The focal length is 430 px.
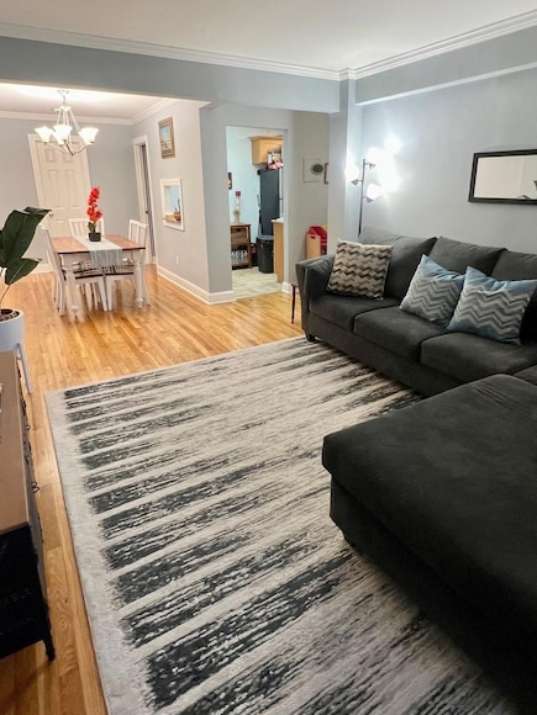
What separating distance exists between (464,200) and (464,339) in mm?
1493

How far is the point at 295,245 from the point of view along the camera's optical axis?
560 cm

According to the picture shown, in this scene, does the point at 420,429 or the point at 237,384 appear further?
the point at 237,384

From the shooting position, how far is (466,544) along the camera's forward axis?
4.18 ft

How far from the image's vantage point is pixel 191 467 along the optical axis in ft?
7.76

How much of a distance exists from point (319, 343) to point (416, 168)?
6.05ft

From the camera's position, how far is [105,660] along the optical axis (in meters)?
1.51

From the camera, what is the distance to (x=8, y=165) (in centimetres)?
642

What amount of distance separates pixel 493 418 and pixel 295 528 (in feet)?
3.15

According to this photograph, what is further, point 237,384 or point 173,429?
point 237,384

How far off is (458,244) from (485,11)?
1.52 m

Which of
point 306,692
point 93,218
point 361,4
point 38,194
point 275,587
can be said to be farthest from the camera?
point 38,194

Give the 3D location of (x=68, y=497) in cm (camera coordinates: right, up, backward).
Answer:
(-96, -65, -221)

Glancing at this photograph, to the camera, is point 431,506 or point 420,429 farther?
point 420,429

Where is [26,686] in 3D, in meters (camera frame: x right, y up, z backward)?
(-0.73, -0.98, -1.46)

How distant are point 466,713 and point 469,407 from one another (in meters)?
1.03

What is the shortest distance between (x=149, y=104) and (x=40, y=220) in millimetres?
3588

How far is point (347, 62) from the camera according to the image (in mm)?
3555

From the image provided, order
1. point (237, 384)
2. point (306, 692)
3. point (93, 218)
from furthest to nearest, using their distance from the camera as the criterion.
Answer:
1. point (93, 218)
2. point (237, 384)
3. point (306, 692)

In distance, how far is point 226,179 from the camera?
4801mm

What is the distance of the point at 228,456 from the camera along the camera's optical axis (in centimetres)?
244

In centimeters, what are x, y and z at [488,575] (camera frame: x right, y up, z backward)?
(58, -56, -120)

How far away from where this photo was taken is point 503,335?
2.65m
